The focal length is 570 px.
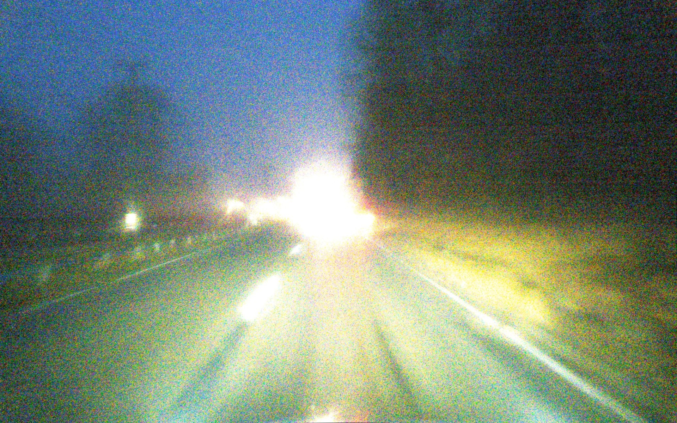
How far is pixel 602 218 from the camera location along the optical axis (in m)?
13.9

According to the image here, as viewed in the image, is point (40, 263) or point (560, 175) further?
point (560, 175)

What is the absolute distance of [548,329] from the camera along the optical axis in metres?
7.20

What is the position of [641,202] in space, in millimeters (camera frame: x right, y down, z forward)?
(6852, -119, 13121)

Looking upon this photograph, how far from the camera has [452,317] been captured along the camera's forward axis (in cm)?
825

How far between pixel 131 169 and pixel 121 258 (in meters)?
6.99

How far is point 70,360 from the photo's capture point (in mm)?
5882

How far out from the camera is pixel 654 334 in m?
6.82

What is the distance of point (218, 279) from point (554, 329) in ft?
24.9

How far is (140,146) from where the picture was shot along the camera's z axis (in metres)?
22.6

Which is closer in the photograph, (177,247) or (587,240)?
(587,240)

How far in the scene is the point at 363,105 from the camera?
4093cm

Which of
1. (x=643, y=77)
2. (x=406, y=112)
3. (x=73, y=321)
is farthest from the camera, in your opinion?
(x=406, y=112)

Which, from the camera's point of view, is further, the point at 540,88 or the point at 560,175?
the point at 540,88

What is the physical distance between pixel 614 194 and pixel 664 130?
1.98m

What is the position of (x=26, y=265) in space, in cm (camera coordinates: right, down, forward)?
(-568, 99, 1021)

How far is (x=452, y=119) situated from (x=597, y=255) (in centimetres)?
1886

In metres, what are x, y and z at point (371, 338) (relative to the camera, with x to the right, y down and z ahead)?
(0.33, 1.51, 6.93)

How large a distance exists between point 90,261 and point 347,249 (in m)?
15.8

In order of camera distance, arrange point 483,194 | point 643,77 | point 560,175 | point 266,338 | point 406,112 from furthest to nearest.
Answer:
point 406,112 > point 483,194 > point 560,175 > point 643,77 > point 266,338

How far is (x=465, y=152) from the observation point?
3015cm

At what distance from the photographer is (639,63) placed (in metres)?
14.7

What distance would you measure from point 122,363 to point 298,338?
206 cm
